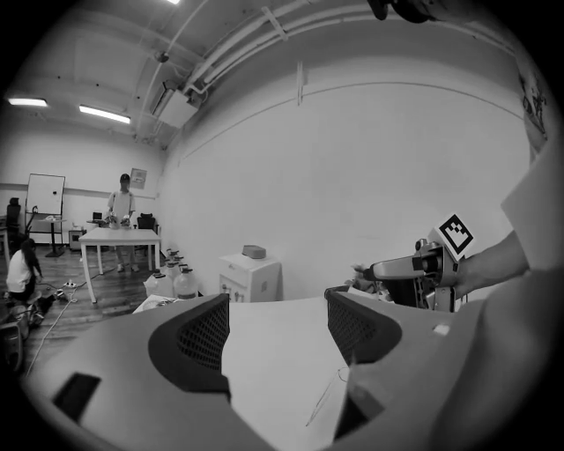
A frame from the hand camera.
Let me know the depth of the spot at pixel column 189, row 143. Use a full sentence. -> Seen from the camera, the spot at pixel column 189, row 143 lies at a depth of 6.9 ft.
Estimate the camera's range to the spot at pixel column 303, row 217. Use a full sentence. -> Along the camera's viewing axis, the spot at pixel column 303, row 217 is 2.8 ft out.
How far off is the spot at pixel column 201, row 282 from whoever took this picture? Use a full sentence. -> The estimated depth of the spot at pixel column 201, row 282 from the camera is 5.1 ft.
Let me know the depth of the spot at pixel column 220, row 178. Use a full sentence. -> Measured from the camera, the spot at pixel column 220, row 178 is 4.5 ft away.
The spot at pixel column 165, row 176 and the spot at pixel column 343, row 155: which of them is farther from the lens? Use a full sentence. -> Depth comparison of the spot at pixel column 165, row 176 and the spot at pixel column 343, row 155: the farther is the spot at pixel column 165, row 176.
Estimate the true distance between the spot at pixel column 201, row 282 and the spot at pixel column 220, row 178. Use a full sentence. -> The distance from the spot at pixel column 201, row 282 to the spot at pixel column 220, row 178 is 4.5 ft.
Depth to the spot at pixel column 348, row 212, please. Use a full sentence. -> The estimated depth of the spot at pixel column 348, row 212 from the camera is 2.3 ft.
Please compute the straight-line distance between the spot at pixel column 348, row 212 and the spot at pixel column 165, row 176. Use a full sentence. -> A string stretched from the spot at pixel column 348, row 212 to the spot at pixel column 165, row 176 would measure 14.3 ft.
